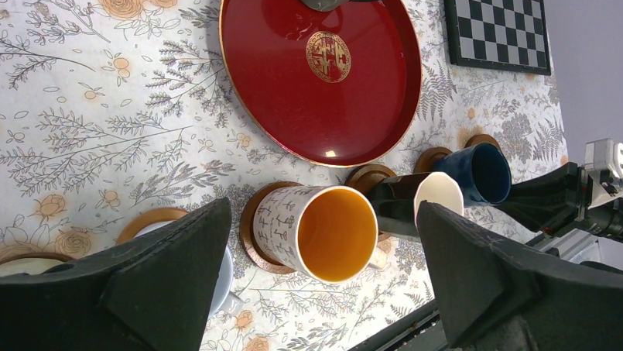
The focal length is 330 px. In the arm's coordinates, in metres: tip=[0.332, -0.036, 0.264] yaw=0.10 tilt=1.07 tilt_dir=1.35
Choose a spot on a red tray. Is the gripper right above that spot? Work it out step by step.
Red tray: pixel (324, 67)
Going straight down, the gripper lands at: (211, 207)
Gap right in the image ≈ 0.135 m
Gap up in the image ≈ 0.186 m
Image right, in the arm's axes = (cos(yaw), sin(yaw)) = (cos(0.10), sin(0.10)) = (0.995, 0.100)
Image up, in the arm's axes = (-sin(yaw), cos(yaw)) = (-0.100, 0.995)
Move = gap right × image right + gap up × image up = 0.135 × (0.995, 0.100) + 0.186 × (-0.100, 0.995) = (0.116, 0.199) m
New position = tip + move = (0.332, -0.036) + (0.116, 0.199) = (0.448, 0.163) m
Distance to move = √(0.116² + 0.199²) = 0.230 m
Lined up (within 0.02 m)? 0.230 ≥ 0.02, so no
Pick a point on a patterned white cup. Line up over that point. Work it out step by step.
Patterned white cup: pixel (315, 225)
Going straight down, the gripper lands at: (211, 207)
Gap right in the image ≈ 0.110 m
Gap up in the image ≈ -0.019 m
Image right, in the arm's axes = (cos(yaw), sin(yaw)) = (cos(0.10), sin(0.10)) = (0.995, 0.100)
Image up, in the arm's axes = (-sin(yaw), cos(yaw)) = (-0.100, 0.995)
Move = gap right × image right + gap up × image up = 0.110 × (0.995, 0.100) + (-0.019) × (-0.100, 0.995) = (0.111, -0.008) m
New position = tip + move = (0.332, -0.036) + (0.111, -0.008) = (0.443, -0.044) m
Distance to move = √(0.111² + (-0.008)²) = 0.111 m
Already lined up (within 0.02 m)? 0.111 ≥ 0.02, so no
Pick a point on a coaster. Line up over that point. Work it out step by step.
Coaster: pixel (265, 262)
Going straight down, the gripper lands at: (211, 207)
Gap right in the image ≈ 0.061 m
Gap up in the image ≈ -0.061 m
Image right, in the arm's axes = (cos(yaw), sin(yaw)) = (cos(0.10), sin(0.10)) = (0.995, 0.100)
Image up, in the arm's axes = (-sin(yaw), cos(yaw)) = (-0.100, 0.995)
Move = gap right × image right + gap up × image up = 0.061 × (0.995, 0.100) + (-0.061) × (-0.100, 0.995) = (0.067, -0.055) m
New position = tip + move = (0.332, -0.036) + (0.067, -0.055) = (0.399, -0.091) m
Distance to move = √(0.067² + (-0.055)²) = 0.087 m
Already lined up (within 0.02 m)? 0.087 ≥ 0.02, so no
